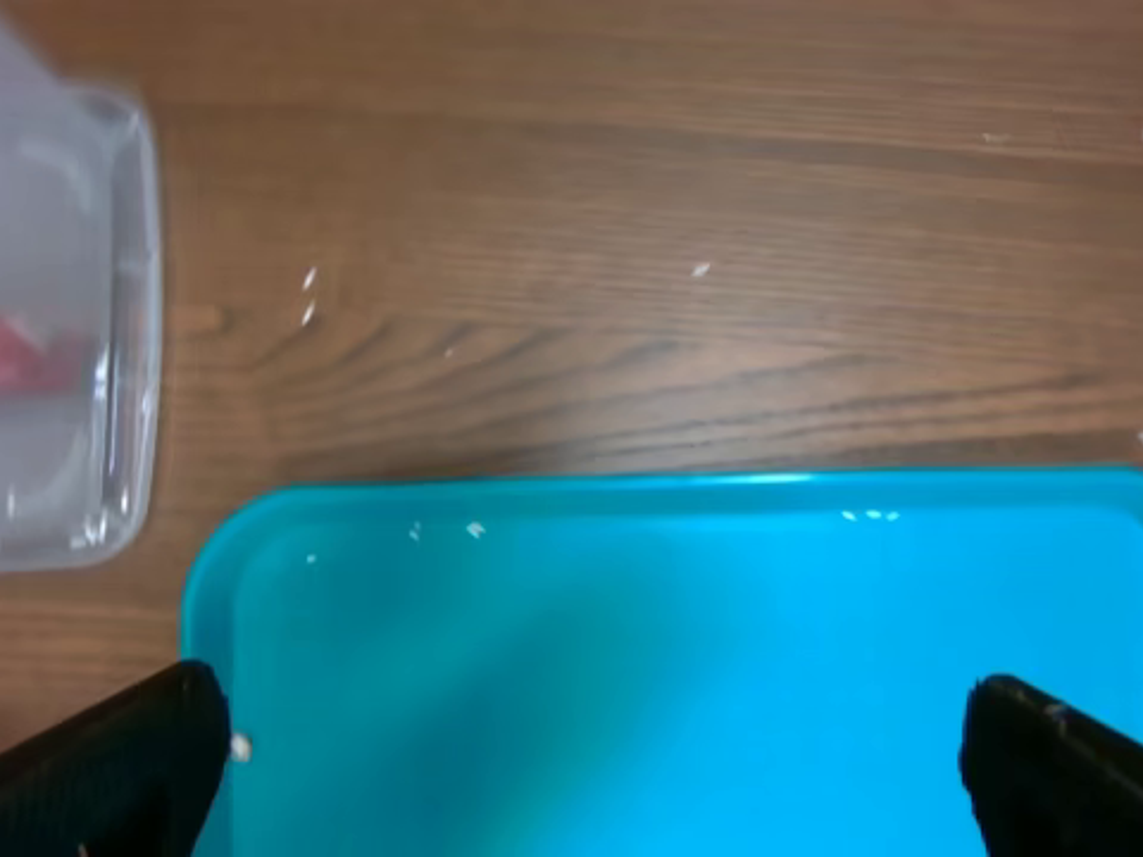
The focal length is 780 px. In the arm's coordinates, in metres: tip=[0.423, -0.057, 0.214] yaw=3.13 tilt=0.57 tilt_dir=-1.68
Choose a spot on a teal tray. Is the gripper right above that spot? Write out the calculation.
Teal tray: pixel (620, 665)
Going straight down, the gripper lands at: (559, 573)
Offset right in the image ~ 0.025 m
Offset up in the image ~ -0.036 m
Image right, in the arm's axes = (cos(yaw), sin(yaw)) = (cos(3.13), sin(3.13)) = (-1.000, 0.012)
Image up, in the arm's axes = (-sin(yaw), cos(yaw)) = (-0.012, -1.000)
Move = offset right * image right + offset up * image up = 0.025 * (-1.000, 0.012) + (-0.036) * (-0.012, -1.000) = (-0.025, 0.036) m
Goal = tip + move = (0.423, -0.057) + (-0.025, 0.036) = (0.398, -0.021) m
Distance to move = sqrt((-0.025)**2 + 0.036**2) = 0.044 m
Lined up (within 0.02 m)? 0.044 >= 0.02, so no
